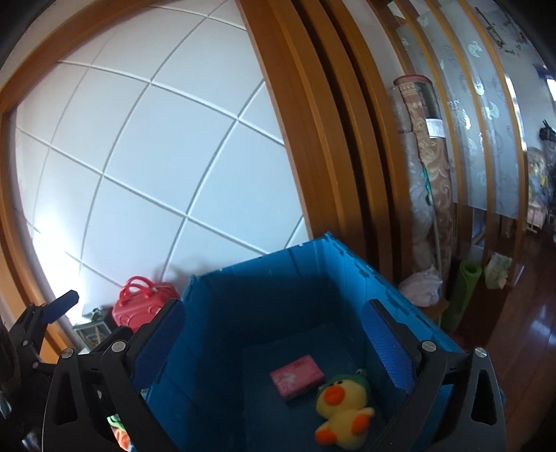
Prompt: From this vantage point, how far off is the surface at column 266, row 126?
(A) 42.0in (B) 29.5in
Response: (B) 29.5in

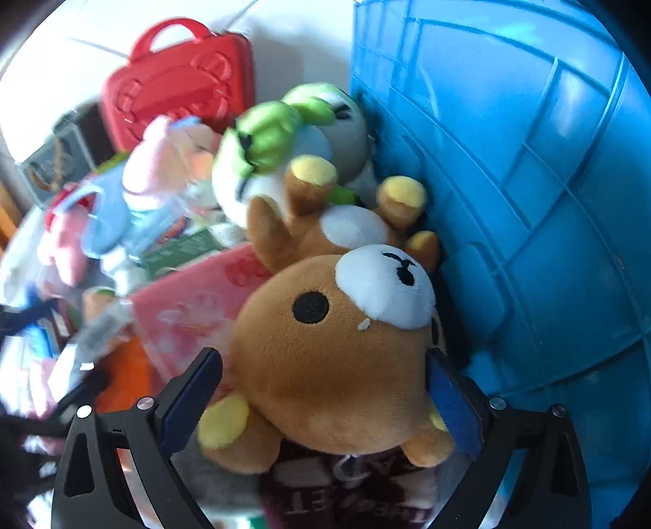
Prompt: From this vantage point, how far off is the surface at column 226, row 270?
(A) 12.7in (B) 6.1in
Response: (B) 6.1in

